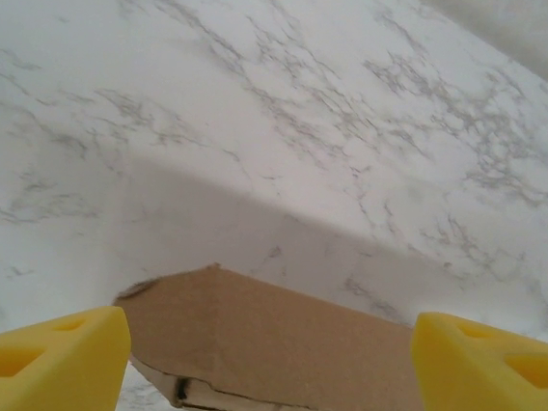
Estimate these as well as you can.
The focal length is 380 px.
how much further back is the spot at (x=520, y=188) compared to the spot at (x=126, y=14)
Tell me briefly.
About 214 mm further away.
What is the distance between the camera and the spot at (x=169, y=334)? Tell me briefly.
The spot at (x=169, y=334) sits about 131 mm away.
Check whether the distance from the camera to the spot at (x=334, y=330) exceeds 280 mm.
No.
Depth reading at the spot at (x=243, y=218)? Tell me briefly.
Roughly 339 mm.
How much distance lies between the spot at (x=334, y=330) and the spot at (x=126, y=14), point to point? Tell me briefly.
Looks like 330 mm.
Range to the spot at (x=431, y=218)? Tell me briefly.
I'd estimate 450 mm.
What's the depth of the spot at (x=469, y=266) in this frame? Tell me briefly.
458 mm from the camera.
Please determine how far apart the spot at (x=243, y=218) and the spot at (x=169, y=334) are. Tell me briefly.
210 mm or so.
